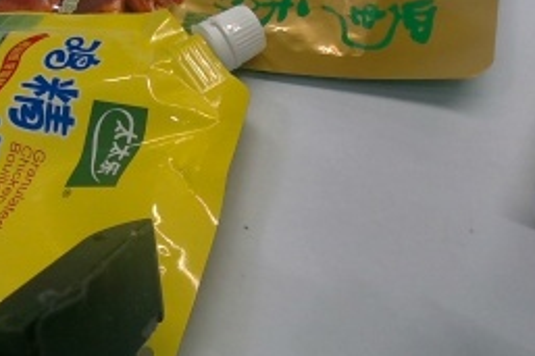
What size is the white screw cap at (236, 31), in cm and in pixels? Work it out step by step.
Physical size ≈ 2.2 cm
Opposite edges: (213, 48), (258, 16)
Size in the image = √((258 - 213)² + (48 - 16)²) = 55 px
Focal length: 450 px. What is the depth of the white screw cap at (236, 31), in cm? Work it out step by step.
Depth = focal length · physical size / size in the image = 450 · 2.2 / 55 = 18.0 cm
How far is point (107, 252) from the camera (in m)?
0.076
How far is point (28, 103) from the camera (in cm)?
15.4
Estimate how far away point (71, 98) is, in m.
0.156
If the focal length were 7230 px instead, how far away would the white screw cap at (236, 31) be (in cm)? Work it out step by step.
Depth = focal length · physical size / size in the image = 7230 · 2.2 / 55 = 289.2 cm
